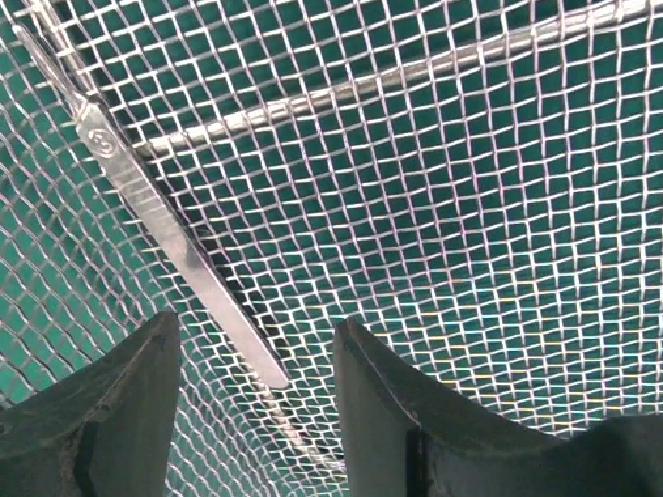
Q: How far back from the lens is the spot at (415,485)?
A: 0.069 m
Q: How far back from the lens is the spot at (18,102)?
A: 0.123 m
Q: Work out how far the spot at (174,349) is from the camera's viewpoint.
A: 0.136 m
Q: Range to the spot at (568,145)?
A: 0.131 m
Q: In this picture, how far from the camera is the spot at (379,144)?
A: 0.132 m
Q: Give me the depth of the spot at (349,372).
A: 0.116 m
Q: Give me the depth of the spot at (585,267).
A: 0.153 m
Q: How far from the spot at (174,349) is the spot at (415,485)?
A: 0.083 m
